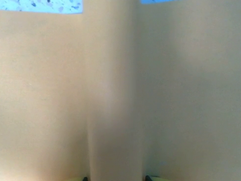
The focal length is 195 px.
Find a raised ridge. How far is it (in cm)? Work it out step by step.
Location: (113, 117)
Edges: (88, 113), (135, 111)
Span in the image = √((135 - 88)² + (113 - 111)²) = 47 px
Real span ≈ 2.0 cm
Distance = focal length × real span / span in the image = 195 × 2.0 / 47 = 8.3 cm
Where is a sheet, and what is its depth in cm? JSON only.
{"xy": [29, 93], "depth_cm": 8.6}
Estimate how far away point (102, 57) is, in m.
0.075
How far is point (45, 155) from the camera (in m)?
0.092
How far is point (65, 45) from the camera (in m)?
0.082
